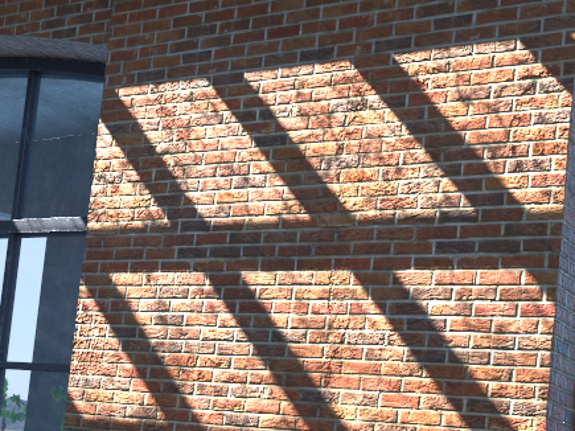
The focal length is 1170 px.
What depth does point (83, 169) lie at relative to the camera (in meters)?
6.77

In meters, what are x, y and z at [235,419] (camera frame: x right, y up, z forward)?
(-0.23, -0.93, 5.33)

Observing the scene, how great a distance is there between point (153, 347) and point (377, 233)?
1.24 meters

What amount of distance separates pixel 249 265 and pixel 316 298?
0.40 m

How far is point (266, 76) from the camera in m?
5.71

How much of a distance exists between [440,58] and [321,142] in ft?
2.06

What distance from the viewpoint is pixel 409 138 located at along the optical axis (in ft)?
17.3

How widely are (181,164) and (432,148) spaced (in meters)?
1.30

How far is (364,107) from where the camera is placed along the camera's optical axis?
541 cm

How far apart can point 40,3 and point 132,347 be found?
213 centimetres

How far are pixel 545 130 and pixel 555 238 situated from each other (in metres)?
0.46

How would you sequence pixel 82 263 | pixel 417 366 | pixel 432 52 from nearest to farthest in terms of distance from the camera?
pixel 417 366 → pixel 432 52 → pixel 82 263

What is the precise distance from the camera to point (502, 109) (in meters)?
5.09

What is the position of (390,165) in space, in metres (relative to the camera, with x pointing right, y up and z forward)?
(0.44, 0.21, 5.27)

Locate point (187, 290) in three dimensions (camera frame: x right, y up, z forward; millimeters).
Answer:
(-482, -356, 5632)

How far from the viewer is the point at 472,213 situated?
5.04 metres

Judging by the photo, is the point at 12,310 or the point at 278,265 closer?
the point at 278,265

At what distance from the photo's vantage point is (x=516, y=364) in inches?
188

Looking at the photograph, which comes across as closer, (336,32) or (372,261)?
(372,261)

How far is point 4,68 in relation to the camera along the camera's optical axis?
715 centimetres

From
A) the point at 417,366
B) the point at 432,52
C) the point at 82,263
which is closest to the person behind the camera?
the point at 417,366

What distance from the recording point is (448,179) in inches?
202
